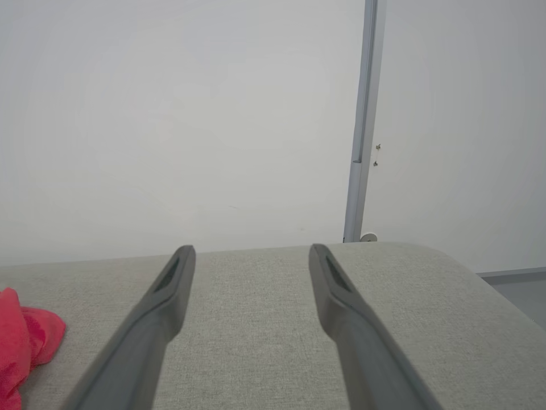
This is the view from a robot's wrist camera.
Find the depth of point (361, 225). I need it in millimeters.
About 751mm.

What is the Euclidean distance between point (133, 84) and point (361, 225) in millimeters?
About 609mm.

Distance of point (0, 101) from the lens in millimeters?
About 459mm.

